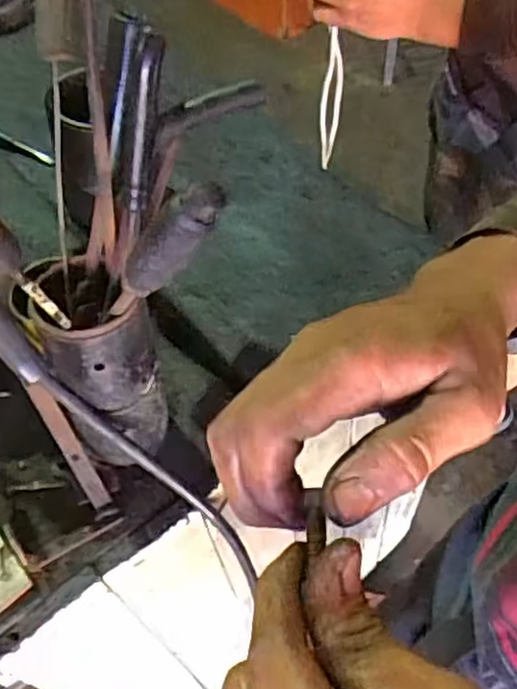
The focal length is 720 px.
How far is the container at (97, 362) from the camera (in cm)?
55.2
